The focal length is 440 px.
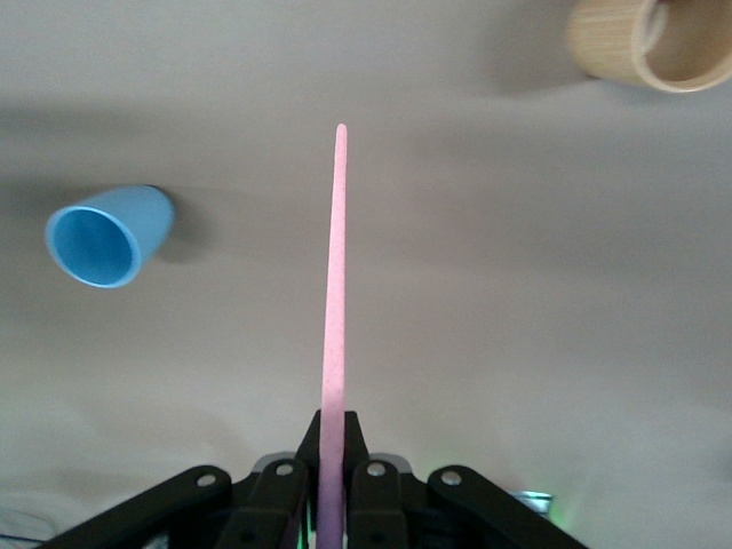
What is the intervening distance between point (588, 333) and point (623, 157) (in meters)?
0.213

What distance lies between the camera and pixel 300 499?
10.5 cm

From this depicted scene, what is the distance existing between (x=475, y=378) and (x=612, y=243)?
0.231 metres

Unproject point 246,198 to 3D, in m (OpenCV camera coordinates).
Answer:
(-0.130, -0.082, 0.468)

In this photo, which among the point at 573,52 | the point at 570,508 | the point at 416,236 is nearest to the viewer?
the point at 573,52

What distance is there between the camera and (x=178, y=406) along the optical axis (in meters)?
0.615

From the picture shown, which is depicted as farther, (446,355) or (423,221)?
(446,355)

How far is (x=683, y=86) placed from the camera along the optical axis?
289 millimetres

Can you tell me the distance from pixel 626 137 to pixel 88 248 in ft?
1.744

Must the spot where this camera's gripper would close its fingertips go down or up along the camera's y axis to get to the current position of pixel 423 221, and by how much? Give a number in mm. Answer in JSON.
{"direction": "up", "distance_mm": 118}

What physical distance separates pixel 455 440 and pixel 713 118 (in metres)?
0.484

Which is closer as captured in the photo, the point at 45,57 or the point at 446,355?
the point at 45,57

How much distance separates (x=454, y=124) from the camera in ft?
1.397

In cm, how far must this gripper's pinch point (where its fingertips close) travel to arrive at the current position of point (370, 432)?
49.2

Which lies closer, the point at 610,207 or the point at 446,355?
the point at 610,207

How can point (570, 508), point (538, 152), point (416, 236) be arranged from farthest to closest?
point (570, 508)
point (416, 236)
point (538, 152)

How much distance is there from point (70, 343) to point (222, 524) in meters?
0.583

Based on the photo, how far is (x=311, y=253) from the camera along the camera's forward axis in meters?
0.496

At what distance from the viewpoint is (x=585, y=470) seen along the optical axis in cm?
65.1

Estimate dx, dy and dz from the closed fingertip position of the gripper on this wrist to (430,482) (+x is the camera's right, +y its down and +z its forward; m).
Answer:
(0.026, -0.008, -0.053)

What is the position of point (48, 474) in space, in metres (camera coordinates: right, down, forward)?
(-0.507, 0.313, 0.695)

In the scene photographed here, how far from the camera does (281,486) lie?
0.357 ft

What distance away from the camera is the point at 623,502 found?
0.683m

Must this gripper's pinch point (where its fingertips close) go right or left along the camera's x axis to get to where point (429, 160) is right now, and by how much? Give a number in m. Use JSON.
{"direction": "right", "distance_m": 0.071}

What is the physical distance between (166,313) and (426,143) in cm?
36.8

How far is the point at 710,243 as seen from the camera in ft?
1.556

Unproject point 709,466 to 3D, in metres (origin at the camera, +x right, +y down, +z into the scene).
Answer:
(0.495, 0.276, 0.638)
